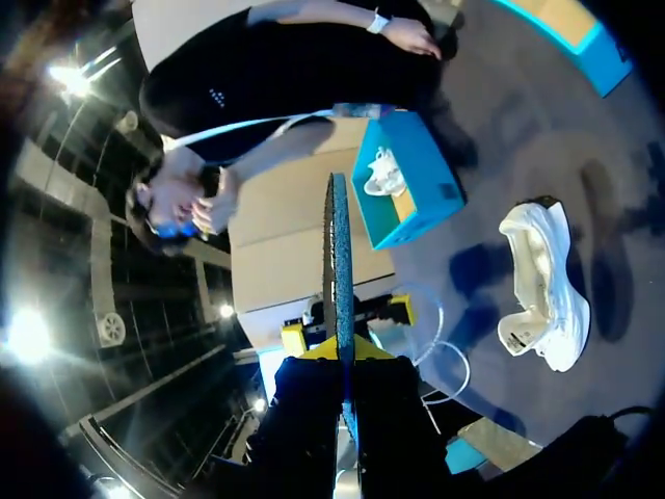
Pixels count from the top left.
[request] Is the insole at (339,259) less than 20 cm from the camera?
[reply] yes
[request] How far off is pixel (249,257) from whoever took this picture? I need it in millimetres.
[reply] Maybe 1970 mm.
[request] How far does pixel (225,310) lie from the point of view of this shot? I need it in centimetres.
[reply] Somewhere near 527.1 cm.
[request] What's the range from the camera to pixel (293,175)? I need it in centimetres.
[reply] I'd say 215.9 cm.
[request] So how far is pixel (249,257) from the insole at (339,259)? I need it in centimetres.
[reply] That's roughly 209.9 cm.
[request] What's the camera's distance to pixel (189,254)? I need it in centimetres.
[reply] Pixel (189,254) sits about 434.5 cm away.
